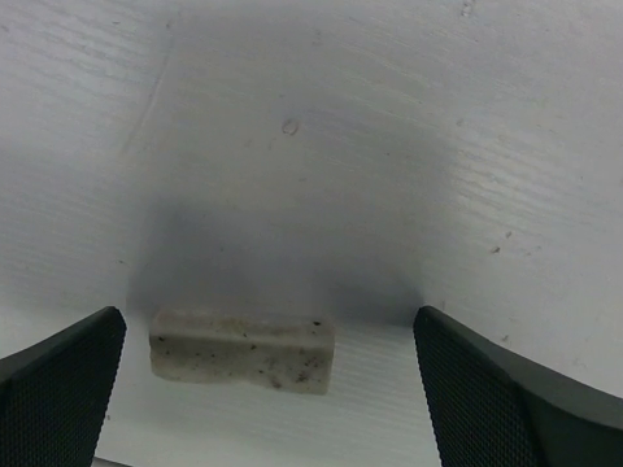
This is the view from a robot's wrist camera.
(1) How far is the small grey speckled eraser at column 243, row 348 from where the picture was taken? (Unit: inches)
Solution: From the lens, the small grey speckled eraser at column 243, row 348 is about 5.8 in away.
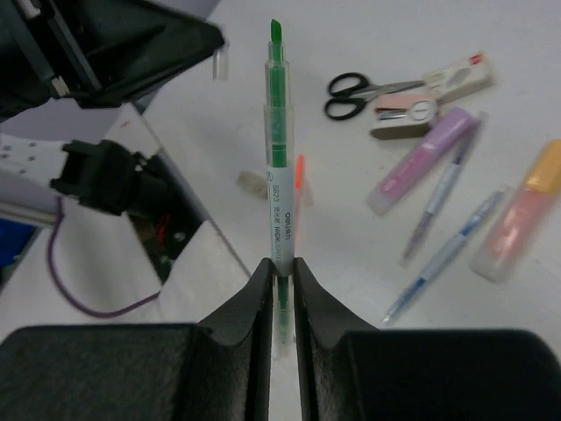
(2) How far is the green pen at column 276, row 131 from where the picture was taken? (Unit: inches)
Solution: From the lens, the green pen at column 276, row 131 is about 4.5 in away.
